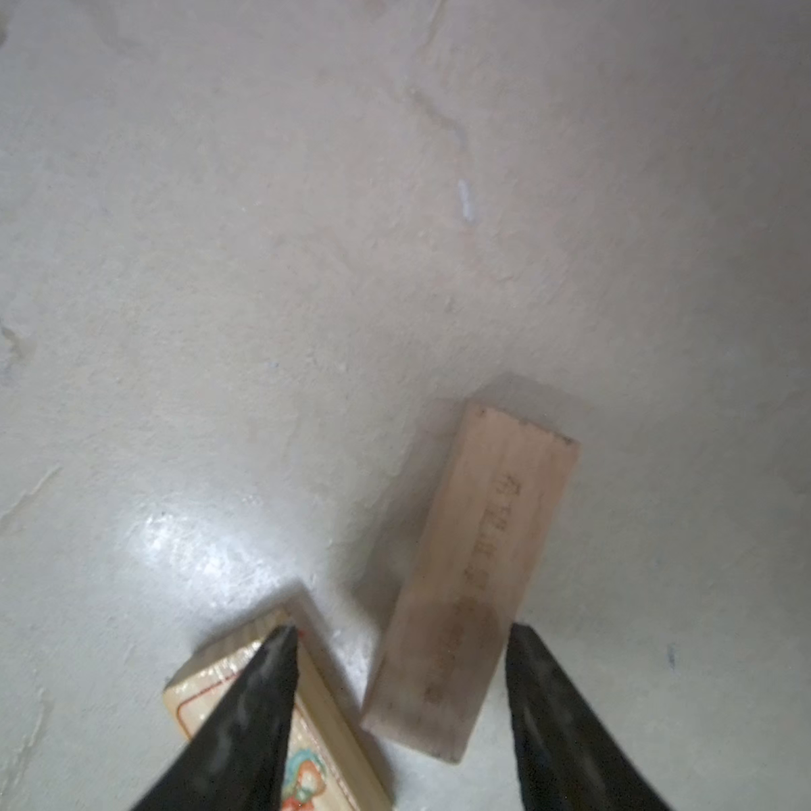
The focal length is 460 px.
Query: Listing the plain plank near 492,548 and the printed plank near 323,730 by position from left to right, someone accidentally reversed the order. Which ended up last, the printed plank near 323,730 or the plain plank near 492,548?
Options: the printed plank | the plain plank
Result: the printed plank
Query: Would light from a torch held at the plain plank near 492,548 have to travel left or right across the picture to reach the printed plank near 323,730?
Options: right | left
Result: left
